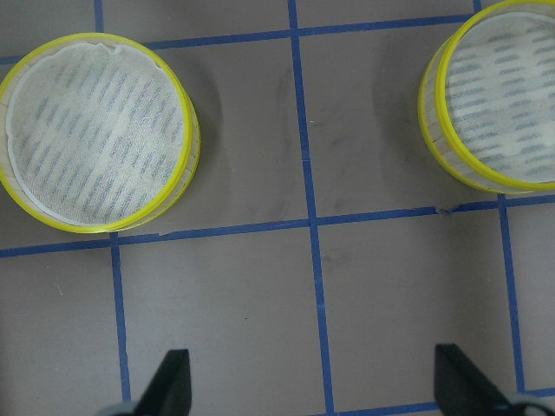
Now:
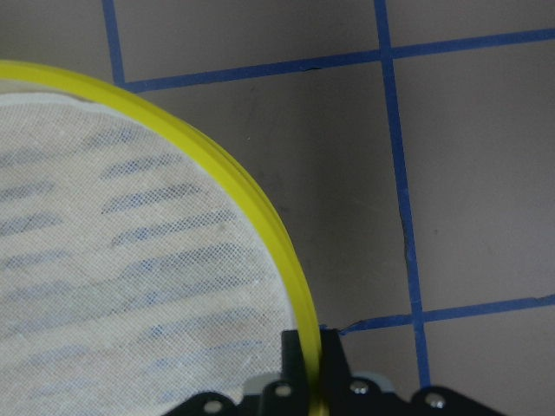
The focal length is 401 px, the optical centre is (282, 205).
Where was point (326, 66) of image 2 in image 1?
[438, 22]
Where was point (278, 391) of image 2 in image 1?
on the gripper
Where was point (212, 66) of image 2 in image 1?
[359, 19]
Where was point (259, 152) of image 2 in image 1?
[391, 80]
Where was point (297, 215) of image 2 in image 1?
[416, 125]
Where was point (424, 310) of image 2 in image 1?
[507, 198]
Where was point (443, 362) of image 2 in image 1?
[521, 238]
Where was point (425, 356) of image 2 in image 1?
[508, 232]
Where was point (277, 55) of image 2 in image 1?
[405, 13]
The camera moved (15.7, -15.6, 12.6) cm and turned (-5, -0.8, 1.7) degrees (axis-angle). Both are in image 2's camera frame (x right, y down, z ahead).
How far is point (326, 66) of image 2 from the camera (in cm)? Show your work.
Match in image 1: (438, 22)
Lens distortion: small
Without the rotation = (438, 22) rotated by (5, 0.8, -1.7) degrees = (446, -28)
Parallax in x = 446 − 326 = 120 px
Pixels from centre = 446 − 282 = 164 px
Depth = (focal length × move right − pixels from centre × move ahead) ÷ parallax = (401 × 15.7 − 164 × 12.6) ÷ 120 = (6295.7 − 2066.4) ÷ 120 = 4229.3 ÷ 120 = 35.2 cm
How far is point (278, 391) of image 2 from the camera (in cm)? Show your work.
Match in image 1: it moves with the camera, so can't triangulate
Depth ≈ 11.2 cm
